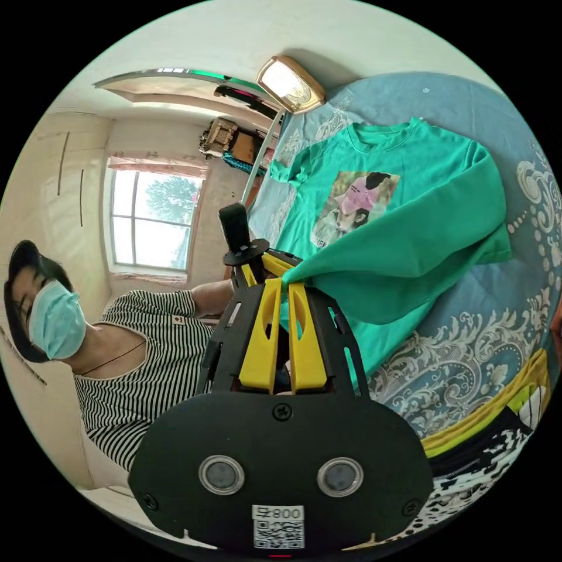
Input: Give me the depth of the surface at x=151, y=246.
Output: Around 297.7 centimetres.
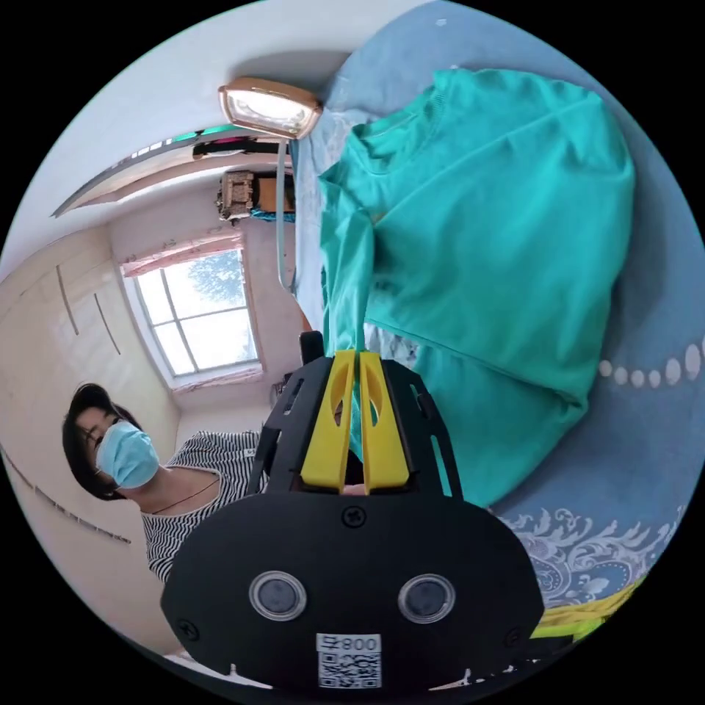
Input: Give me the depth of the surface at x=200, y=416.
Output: Around 349.3 centimetres.
